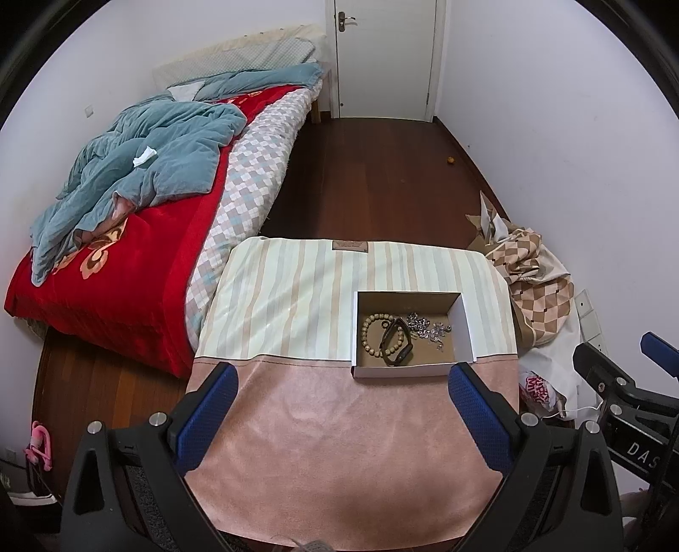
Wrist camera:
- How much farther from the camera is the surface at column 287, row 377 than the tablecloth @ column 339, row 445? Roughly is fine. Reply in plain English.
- Roughly 60 millimeters farther from the camera.
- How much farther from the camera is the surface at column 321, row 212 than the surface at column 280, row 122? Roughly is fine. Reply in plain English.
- Roughly 340 millimeters farther from the camera.
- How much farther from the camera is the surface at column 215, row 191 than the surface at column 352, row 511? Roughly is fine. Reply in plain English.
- Roughly 334 millimeters farther from the camera.
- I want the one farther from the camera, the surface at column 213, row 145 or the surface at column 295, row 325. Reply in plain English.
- That's the surface at column 213, row 145.
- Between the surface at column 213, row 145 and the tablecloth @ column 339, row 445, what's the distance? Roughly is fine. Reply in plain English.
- Somewhere around 842 millimeters.
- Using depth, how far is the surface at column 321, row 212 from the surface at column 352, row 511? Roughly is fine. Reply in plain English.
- ~1219 millimeters
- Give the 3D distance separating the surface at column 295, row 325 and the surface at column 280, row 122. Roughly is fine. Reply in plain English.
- They're about 926 millimeters apart.
